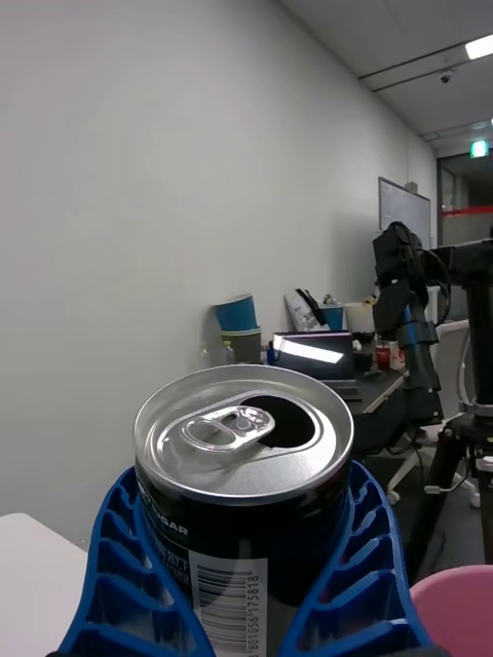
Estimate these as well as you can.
Q1. Camera-to-point (x=91, y=346) range in feet?
A1. 4.7

Q2. How far does point (x=131, y=330) lie from the point of view of this shot in feet?
A2. 5.2

Q3. How far away does point (x=175, y=60) sit from the point where this was shot in feet?
A3. 5.6

Q4. Measure point (x=456, y=196) to point (x=131, y=330), straight line. Measure in feet.
A4. 20.7

